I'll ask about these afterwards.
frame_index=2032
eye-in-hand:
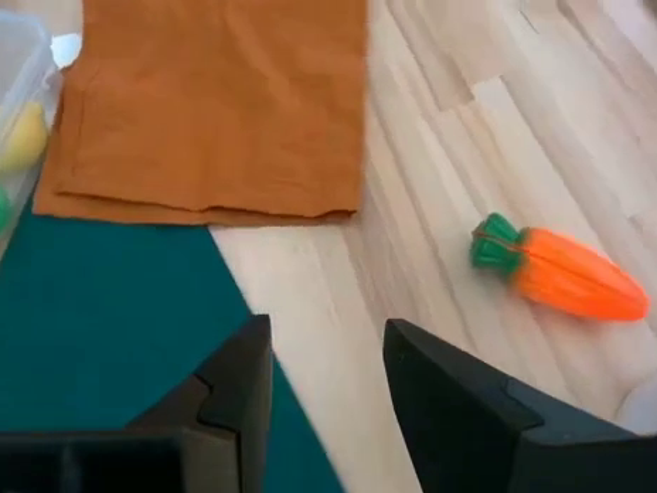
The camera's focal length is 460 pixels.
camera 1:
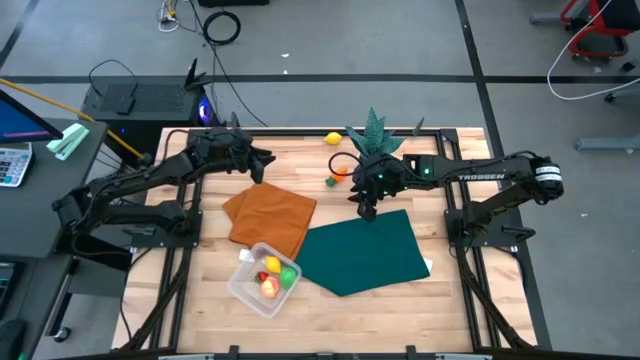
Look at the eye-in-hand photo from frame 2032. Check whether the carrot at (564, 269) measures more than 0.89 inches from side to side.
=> yep
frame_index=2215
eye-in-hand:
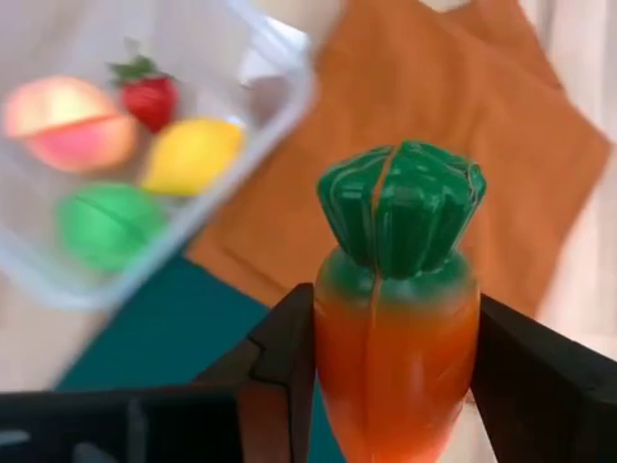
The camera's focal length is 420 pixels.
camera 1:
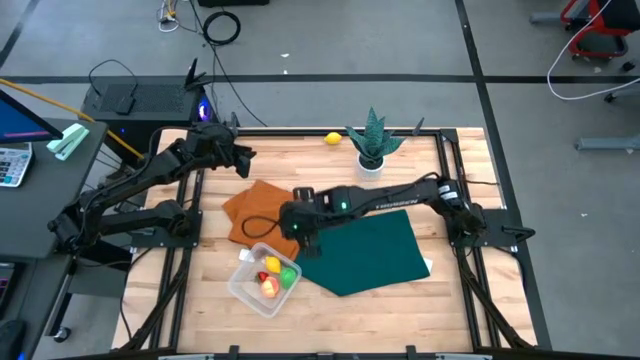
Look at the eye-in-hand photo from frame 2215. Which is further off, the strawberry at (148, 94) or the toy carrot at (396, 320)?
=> the strawberry
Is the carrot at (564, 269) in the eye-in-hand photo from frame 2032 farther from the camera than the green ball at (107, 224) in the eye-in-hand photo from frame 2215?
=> yep
